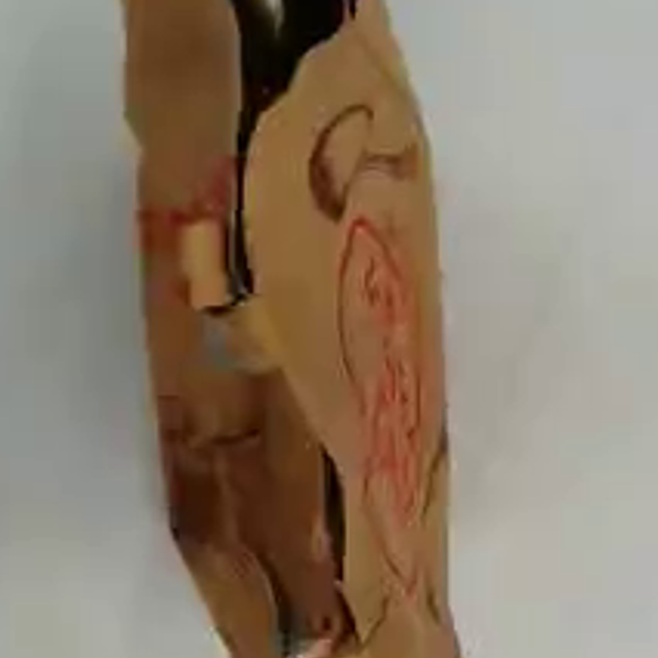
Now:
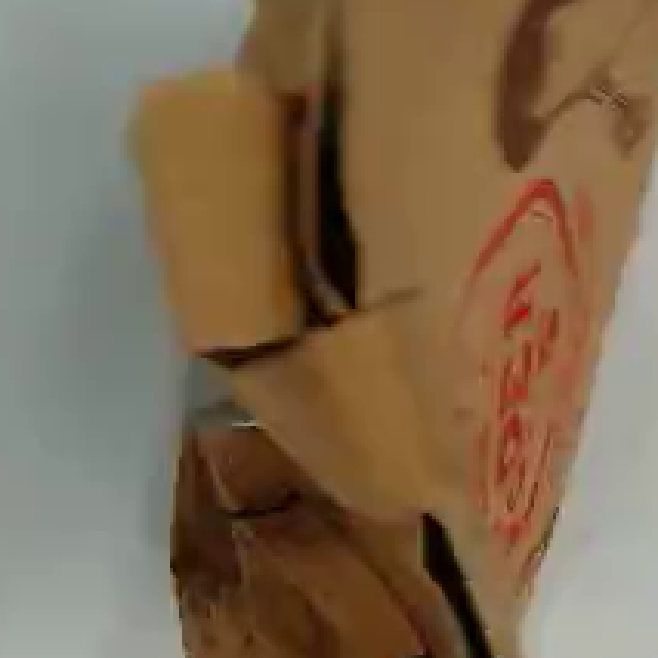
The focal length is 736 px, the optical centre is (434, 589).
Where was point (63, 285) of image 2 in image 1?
[63, 306]
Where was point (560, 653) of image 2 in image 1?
[465, 574]
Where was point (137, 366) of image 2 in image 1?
[122, 364]
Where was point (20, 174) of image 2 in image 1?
[27, 225]
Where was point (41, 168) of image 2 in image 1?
[43, 220]
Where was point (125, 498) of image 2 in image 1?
[117, 467]
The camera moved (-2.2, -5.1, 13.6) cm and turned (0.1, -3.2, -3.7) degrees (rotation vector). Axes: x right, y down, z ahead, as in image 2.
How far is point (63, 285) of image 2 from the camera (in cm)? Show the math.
In image 1: (63, 306)
Lens distortion: small
Without the rotation = (63, 306) rotated by (-0.1, 3.2, 3.7) degrees = (132, 293)
Disparity in x = 132 - 63 = 69 px
Pixels from centre = 132 - 434 = -302 px
Depth = (focal length * move right - pixels from centre * move ahead) / disparity = (736 * (-2.2) - (-302) * 13.6) / 69 = (-1619.2 - (-4107.2)) / 69 = 2488 / 69 = 36.1 cm
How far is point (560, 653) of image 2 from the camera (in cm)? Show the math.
In image 1: (465, 574)
Lens distortion: small
Without the rotation = (465, 574) rotated by (-0.1, 3.2, 3.7) degrees = (507, 579)
Disparity in y = 579 - 653 = -74 px
Pixels from centre = 579 - 589 = -10 px
Depth = (focal length * move down - pixels from centre * move ahead) / disparity = (736 * (-5.1) - (-10) * 13.6) / (-74) = (-3753.6 - (-136)) / (-74) = -3617.6 / (-74) = 48.9 cm
